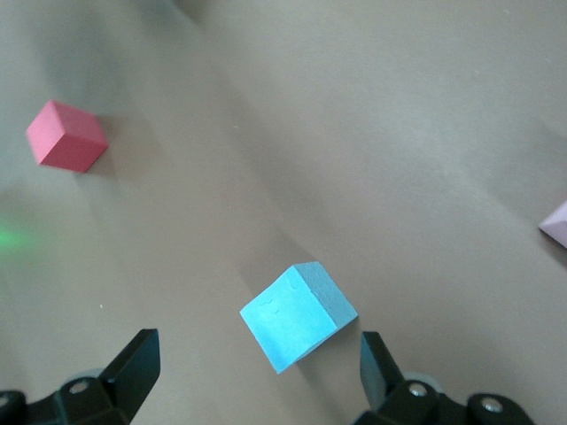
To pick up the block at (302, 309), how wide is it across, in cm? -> 5.6 centimetres
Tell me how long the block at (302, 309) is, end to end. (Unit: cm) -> 8.1 centimetres
